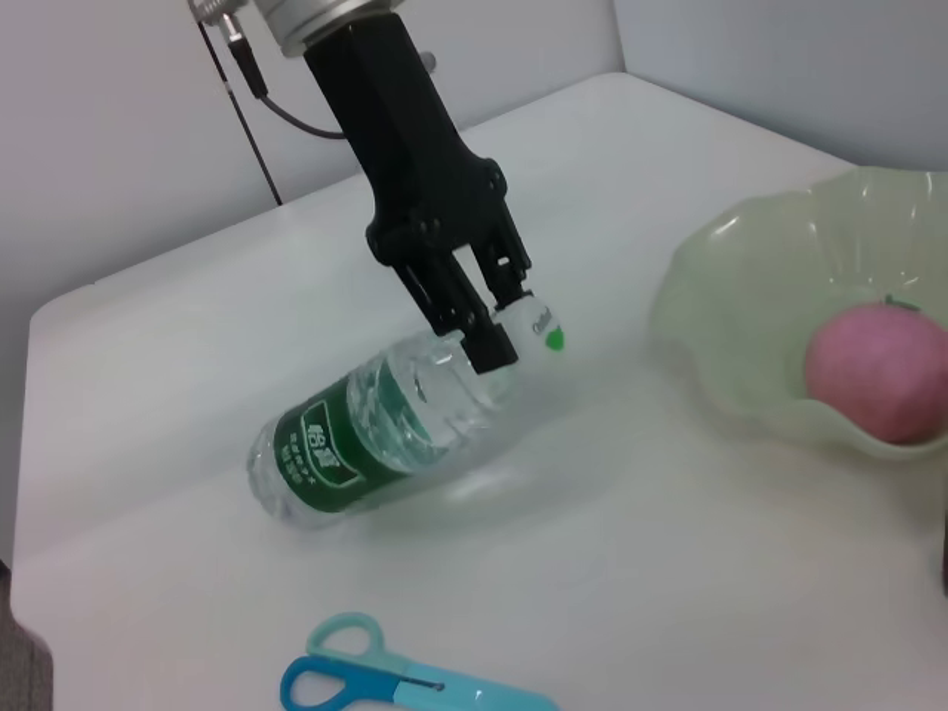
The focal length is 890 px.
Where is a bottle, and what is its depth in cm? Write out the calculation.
Position in the image: (412, 406)
Opposite edges: (374, 357), (440, 462)
Apparent size = √((440 − 374)² + (462 − 357)²) = 124 px
Real size ≈ 5.6 cm
Depth = focal length × real size / apparent size = 890 × 5.6 / 124 = 40.2 cm
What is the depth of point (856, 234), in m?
0.51
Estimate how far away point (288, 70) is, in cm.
79.2
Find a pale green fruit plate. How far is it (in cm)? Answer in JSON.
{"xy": [751, 285], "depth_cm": 50.0}
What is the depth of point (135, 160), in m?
0.78
